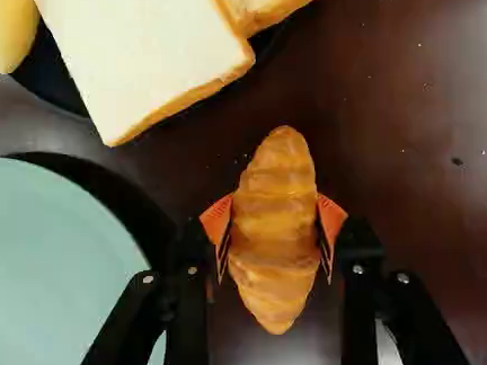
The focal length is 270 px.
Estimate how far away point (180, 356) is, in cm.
9.0
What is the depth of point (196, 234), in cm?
14.1
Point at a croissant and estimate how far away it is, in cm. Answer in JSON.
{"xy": [274, 257], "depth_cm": 15.9}
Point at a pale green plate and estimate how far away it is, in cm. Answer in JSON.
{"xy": [16, 260], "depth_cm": 22.6}
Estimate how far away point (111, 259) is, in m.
0.214
